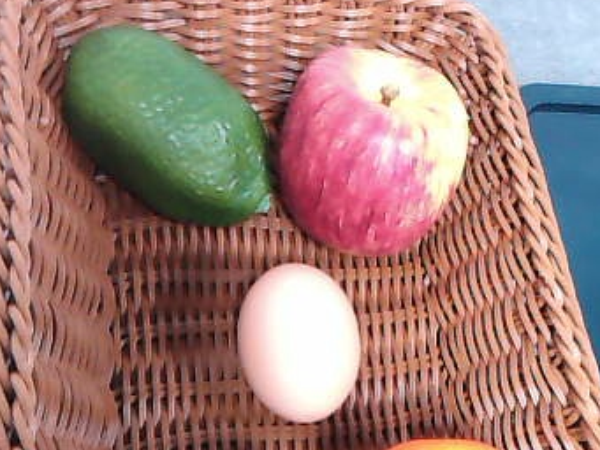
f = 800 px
Prompt: How wide should I open the fingers to get around the avocado, in cm? Leave out the unit.
Response: 5.3

Prompt: Please estimate how far the egg at (298, 341) lies from the avocado at (169, 127). Measure in cm. Leave out the unit.
Response: 8.7

Prompt: narrower than 10cm, the apple? Answer yes or no.
Response: Yes

Prompt: The egg — how wide is it in reality, in cm? Leave out the unit.
Response: 4.3

